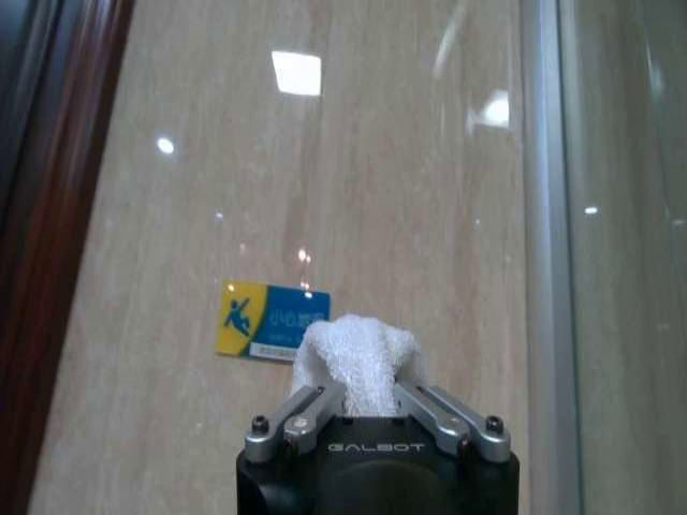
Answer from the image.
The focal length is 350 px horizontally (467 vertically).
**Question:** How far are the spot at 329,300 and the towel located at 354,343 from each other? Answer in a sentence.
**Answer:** As the crow flies, the spot at 329,300 to the towel located at 354,343 is 208mm.

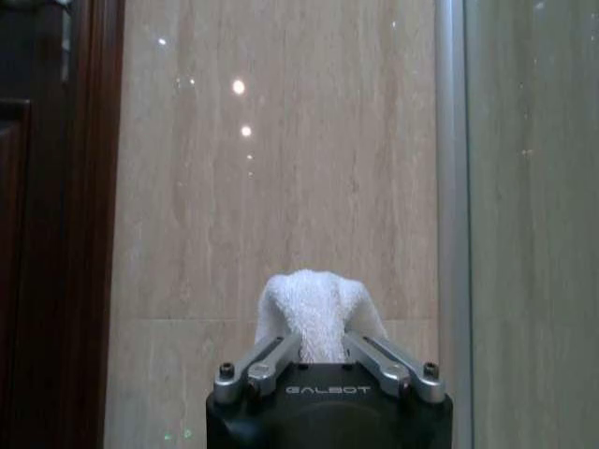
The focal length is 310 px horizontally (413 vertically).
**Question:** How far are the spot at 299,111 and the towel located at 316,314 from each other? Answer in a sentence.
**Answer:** As the crow flies, the spot at 299,111 to the towel located at 316,314 is 355mm.

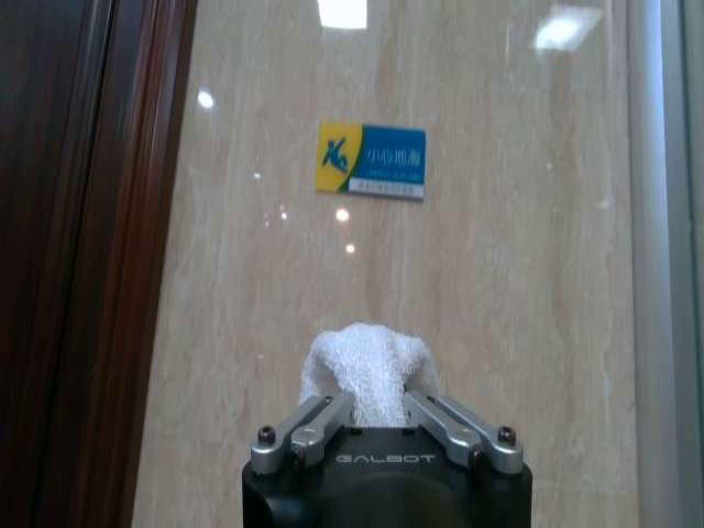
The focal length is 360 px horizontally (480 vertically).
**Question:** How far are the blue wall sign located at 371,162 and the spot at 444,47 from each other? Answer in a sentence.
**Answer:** As the crow flies, the blue wall sign located at 371,162 to the spot at 444,47 is 131mm.

